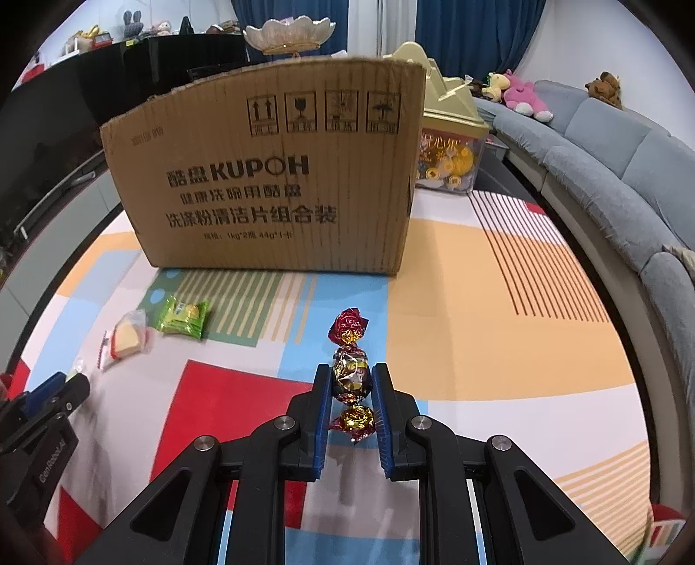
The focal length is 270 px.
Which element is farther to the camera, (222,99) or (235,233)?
(235,233)

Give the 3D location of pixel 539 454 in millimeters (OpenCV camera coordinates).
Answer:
(116, 96, 115)

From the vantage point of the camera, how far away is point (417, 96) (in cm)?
10.5

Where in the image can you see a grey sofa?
(608, 174)

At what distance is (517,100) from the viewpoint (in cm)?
135.0

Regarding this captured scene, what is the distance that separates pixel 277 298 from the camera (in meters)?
0.19

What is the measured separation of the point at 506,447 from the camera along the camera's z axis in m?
0.06

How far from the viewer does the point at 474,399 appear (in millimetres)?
143

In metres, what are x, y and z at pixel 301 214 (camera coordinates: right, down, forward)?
(-0.033, -0.055, 0.166)

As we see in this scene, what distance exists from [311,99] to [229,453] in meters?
0.16

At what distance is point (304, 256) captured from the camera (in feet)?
0.64

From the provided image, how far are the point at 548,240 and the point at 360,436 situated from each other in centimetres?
31.6

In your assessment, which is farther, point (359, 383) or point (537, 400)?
point (537, 400)

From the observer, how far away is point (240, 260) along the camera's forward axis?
0.655 feet

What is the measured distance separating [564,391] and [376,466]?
5.66 inches

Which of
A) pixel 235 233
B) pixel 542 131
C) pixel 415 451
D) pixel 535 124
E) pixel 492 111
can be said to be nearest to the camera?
pixel 415 451

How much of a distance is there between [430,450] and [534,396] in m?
0.13

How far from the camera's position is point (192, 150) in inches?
5.01

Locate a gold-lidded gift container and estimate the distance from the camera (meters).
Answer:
[451, 147], 0.267 meters
